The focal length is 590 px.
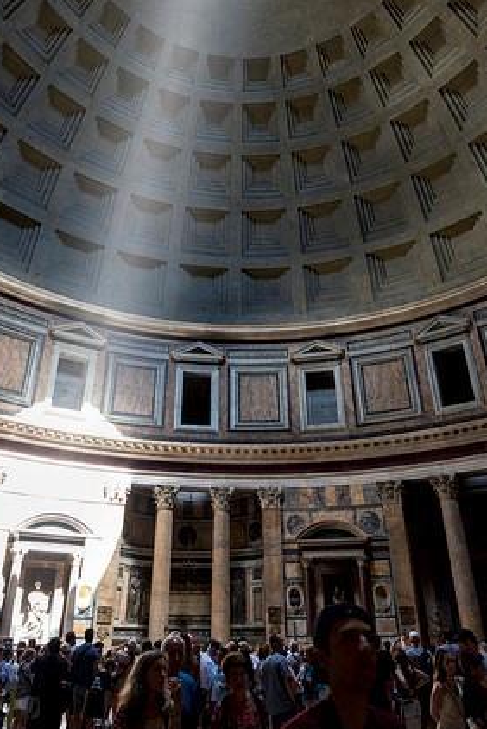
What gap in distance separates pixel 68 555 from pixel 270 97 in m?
20.6

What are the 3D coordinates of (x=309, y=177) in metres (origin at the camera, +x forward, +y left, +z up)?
(26.95, -3.12, 8.81)

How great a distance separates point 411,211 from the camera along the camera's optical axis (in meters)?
25.4

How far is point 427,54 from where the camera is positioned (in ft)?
77.2

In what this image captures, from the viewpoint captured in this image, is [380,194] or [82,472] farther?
[380,194]

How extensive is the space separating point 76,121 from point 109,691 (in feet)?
69.7

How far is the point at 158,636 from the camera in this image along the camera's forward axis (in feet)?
67.4

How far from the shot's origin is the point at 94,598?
2054cm

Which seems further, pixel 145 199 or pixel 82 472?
pixel 145 199

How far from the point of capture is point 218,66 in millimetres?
25345

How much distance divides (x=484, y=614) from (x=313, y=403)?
9.81 metres

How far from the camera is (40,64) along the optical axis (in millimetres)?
22639

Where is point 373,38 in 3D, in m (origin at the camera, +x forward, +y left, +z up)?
(23.96, -5.58, 13.91)

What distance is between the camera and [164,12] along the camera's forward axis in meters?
23.4

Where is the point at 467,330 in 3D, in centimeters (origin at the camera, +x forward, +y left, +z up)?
(2321, -874, 138)

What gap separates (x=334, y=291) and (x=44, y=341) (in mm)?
12744

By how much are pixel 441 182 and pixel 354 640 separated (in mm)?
25679

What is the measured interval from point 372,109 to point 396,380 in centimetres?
1194

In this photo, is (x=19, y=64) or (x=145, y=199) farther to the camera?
(x=145, y=199)

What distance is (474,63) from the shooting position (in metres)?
22.6

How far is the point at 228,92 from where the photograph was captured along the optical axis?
25884 mm
